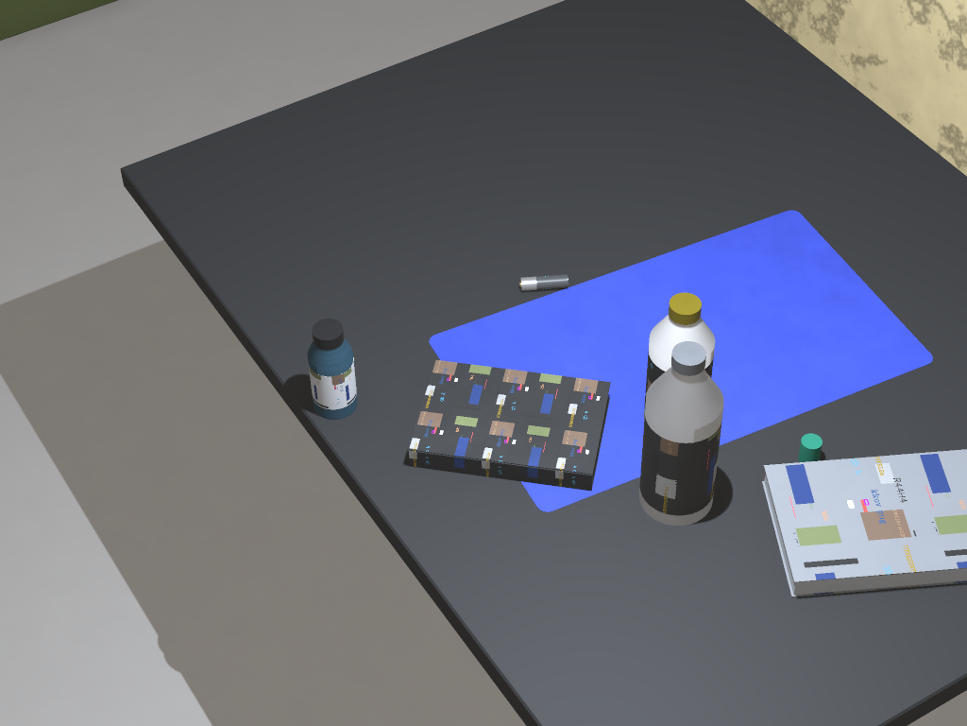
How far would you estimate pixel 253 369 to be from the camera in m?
2.749

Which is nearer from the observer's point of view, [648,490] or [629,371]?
[648,490]

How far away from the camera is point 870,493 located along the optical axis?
170.2 centimetres

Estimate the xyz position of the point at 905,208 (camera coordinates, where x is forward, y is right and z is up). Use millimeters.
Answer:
(2016, 466, 171)

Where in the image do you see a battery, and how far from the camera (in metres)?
(544, 283), 1.924 metres

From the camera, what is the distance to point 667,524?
5.607ft

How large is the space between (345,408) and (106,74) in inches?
65.39

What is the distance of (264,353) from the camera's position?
1.875 m

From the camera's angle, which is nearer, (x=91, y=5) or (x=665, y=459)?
(x=665, y=459)

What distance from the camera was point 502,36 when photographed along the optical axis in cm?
225.2

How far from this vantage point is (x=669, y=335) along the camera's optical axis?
1702mm

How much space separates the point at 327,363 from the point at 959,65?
33.15 inches

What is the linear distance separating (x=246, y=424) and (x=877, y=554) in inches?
48.82

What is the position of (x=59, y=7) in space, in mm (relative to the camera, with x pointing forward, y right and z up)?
(3363, -783, 656)

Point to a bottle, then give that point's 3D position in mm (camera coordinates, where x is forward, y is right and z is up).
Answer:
[681, 440], at (1622, 176, -68)

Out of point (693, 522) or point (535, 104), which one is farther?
point (535, 104)

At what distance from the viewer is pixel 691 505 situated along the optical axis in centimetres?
168.9

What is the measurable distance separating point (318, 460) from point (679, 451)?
1.070 m

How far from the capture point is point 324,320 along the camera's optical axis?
69.20 inches
